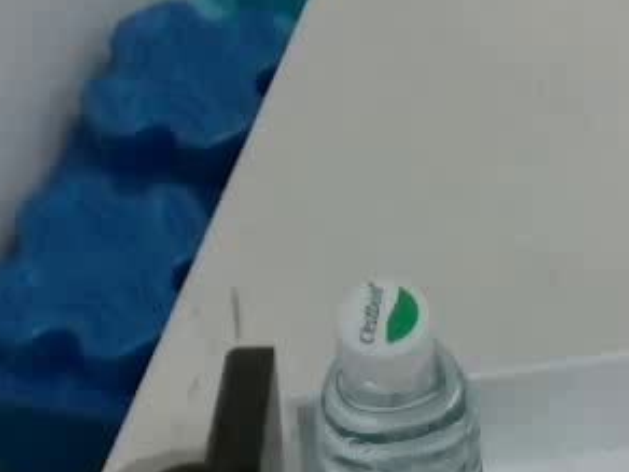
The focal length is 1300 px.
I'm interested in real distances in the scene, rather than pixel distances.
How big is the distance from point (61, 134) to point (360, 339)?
457 mm

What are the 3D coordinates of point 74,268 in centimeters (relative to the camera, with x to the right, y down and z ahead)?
(-13.1, 1.8, 71.6)

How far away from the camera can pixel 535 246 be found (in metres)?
0.656

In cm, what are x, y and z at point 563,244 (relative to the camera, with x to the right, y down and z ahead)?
(12.6, 0.4, 65.5)

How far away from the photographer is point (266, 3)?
2.865 feet

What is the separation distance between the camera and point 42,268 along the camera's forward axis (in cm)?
71.9

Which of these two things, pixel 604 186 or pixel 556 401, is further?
pixel 604 186

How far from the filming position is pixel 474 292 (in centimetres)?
64.2

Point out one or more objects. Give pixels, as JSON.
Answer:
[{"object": "water bottle", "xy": [397, 445]}]

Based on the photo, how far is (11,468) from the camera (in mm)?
801

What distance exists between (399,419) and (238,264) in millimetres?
254

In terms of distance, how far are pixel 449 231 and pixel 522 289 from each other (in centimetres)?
5.2

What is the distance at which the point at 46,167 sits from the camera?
815mm

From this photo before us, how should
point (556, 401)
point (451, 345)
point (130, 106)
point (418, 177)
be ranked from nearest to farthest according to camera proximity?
1. point (556, 401)
2. point (451, 345)
3. point (418, 177)
4. point (130, 106)

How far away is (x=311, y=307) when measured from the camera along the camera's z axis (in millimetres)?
648

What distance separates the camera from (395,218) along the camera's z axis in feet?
2.218

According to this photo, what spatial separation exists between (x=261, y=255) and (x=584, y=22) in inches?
9.53
